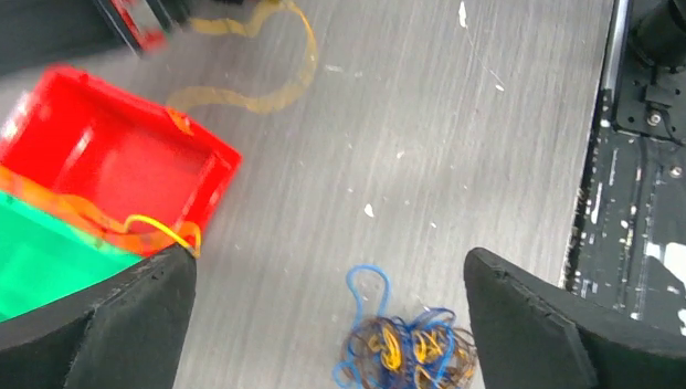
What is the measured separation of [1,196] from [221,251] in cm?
18.9

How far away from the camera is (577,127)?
48.1 centimetres

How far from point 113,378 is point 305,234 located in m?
0.369

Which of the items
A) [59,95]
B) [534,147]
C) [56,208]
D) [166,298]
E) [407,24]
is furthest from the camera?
[407,24]

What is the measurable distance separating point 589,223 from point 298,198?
28.1cm

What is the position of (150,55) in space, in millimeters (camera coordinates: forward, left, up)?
(503, 205, 148)

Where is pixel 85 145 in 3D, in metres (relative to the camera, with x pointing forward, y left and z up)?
(0.481, 0.263, 0.050)

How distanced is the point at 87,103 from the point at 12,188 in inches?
4.42

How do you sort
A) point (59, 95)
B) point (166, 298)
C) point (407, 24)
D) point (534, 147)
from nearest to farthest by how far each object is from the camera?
point (166, 298) → point (59, 95) → point (534, 147) → point (407, 24)

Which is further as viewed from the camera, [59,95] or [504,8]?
[504,8]

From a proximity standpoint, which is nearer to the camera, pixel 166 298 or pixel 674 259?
pixel 166 298

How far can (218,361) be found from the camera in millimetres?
437

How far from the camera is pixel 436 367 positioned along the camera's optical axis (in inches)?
14.98

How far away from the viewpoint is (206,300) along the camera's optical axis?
449mm

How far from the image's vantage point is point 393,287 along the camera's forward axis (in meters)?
0.449

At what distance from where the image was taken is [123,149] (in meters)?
0.480

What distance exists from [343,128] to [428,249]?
14.6 cm

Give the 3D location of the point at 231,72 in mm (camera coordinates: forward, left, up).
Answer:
(498, 117, 128)

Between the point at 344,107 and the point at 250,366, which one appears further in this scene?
the point at 344,107

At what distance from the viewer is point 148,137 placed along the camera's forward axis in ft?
1.577

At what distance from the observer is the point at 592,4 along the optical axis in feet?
1.675

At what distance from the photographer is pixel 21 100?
49.5cm

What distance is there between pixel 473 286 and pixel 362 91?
379 millimetres
